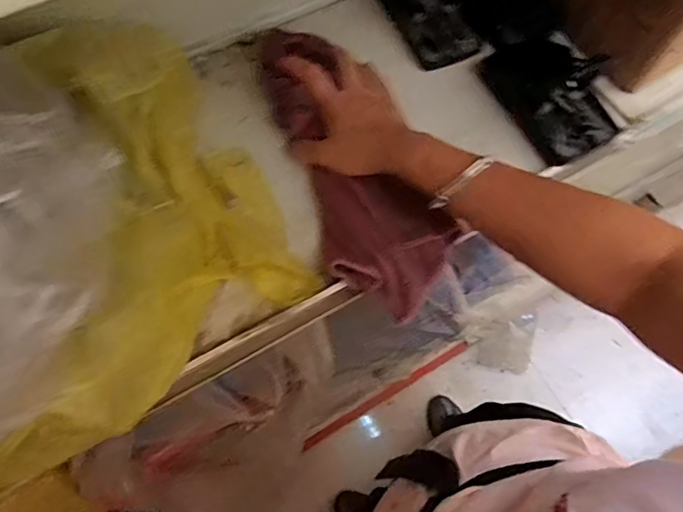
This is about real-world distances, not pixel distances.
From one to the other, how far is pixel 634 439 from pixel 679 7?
4.094 ft

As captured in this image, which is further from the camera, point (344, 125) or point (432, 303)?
point (432, 303)

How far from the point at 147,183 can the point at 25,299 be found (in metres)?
0.152

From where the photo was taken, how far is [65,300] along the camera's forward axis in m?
0.290

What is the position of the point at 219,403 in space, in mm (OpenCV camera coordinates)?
(-163, 195, 684)

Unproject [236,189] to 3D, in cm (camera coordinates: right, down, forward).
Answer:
(-9.5, -6.1, 45.7)

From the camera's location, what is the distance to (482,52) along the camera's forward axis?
52.9cm

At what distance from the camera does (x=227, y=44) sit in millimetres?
538

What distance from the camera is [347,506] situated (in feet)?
4.312

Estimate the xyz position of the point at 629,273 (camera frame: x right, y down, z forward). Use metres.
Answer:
(0.180, 0.010, 0.316)

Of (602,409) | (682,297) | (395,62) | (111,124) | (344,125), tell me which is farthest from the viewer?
(602,409)

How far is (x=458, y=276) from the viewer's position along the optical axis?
79.8cm

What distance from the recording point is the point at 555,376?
142.2 cm

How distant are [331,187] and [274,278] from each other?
96mm

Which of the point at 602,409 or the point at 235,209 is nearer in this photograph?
the point at 235,209

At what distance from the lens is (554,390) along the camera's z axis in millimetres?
1429

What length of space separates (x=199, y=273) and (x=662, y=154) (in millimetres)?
997

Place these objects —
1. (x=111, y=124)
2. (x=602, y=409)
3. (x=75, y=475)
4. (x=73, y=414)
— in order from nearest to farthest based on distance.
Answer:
(x=73, y=414), (x=111, y=124), (x=75, y=475), (x=602, y=409)

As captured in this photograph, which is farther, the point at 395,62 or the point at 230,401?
the point at 230,401

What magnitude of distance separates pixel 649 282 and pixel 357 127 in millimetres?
249

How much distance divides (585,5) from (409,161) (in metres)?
0.285

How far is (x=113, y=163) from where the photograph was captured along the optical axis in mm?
369

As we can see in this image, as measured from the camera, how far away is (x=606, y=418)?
1.377m
